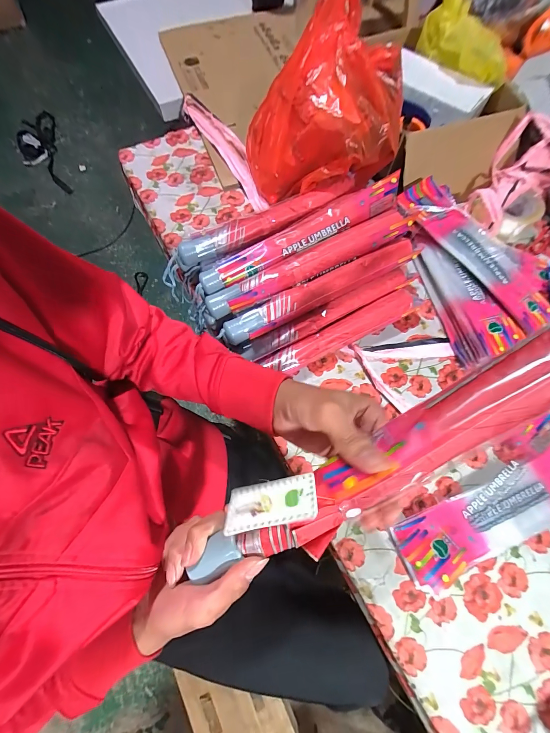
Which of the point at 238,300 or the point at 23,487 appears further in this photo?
the point at 238,300

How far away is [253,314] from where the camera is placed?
1.477 ft

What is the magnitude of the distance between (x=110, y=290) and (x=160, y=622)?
287mm

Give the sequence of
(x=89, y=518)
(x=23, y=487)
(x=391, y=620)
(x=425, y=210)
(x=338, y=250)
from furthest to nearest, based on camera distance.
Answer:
(x=425, y=210) > (x=338, y=250) > (x=391, y=620) > (x=89, y=518) > (x=23, y=487)

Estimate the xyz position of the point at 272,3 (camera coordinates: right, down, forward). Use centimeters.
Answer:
(-0.3, -96.8, 87.3)

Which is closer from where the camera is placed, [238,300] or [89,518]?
[89,518]

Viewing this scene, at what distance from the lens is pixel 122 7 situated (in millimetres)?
934

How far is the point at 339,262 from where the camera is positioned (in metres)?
0.48

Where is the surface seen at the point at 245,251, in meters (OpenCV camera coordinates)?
(-0.045, -0.176, 0.475)

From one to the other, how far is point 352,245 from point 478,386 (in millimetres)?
343

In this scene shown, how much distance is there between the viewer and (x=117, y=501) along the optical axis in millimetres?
234

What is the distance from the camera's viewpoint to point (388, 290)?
1.682ft

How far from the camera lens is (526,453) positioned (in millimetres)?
432

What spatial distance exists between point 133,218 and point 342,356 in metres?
1.58

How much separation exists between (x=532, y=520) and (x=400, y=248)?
44.7 centimetres

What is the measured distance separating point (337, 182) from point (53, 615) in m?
0.68

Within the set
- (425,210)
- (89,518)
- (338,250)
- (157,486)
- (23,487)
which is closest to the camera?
(23,487)

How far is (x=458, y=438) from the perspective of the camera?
18.8 centimetres

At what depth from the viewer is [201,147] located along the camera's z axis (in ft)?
2.28

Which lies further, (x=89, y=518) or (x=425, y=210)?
(x=425, y=210)

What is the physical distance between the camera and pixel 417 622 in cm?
35.2

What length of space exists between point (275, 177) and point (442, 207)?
308 millimetres

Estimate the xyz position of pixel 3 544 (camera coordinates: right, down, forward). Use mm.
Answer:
(-178, 118, 186)
